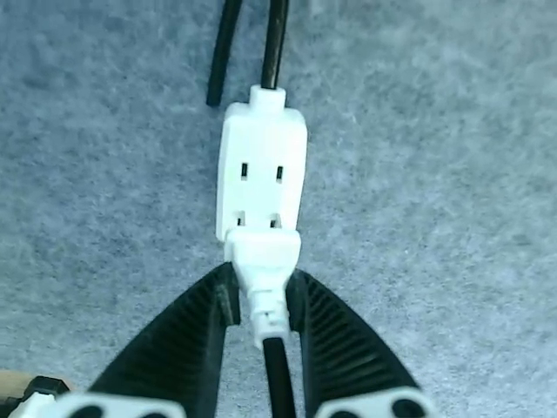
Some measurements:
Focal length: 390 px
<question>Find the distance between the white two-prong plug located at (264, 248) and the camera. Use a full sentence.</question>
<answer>The camera sees the white two-prong plug located at (264, 248) at a depth of 12.8 centimetres.</answer>
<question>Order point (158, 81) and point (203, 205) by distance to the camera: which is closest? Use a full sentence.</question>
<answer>Depth-wise, of point (158, 81) and point (203, 205), the nearer is point (158, 81).</answer>
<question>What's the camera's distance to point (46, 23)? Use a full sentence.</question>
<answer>From the look of it, point (46, 23) is 12.3 centimetres from the camera.</answer>
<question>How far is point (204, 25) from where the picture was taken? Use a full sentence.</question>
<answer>In camera coordinates, point (204, 25) has a depth of 12.5 centimetres.</answer>
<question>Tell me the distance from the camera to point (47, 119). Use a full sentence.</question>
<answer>The depth of point (47, 119) is 13.8 centimetres.</answer>
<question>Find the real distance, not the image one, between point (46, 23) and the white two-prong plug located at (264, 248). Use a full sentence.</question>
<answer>Point (46, 23) and the white two-prong plug located at (264, 248) sit about 9.9 centimetres from each other.</answer>
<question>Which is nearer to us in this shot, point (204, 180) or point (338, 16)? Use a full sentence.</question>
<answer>Looking at point (204, 180) and point (338, 16), what sits nearer the lens is point (338, 16).</answer>
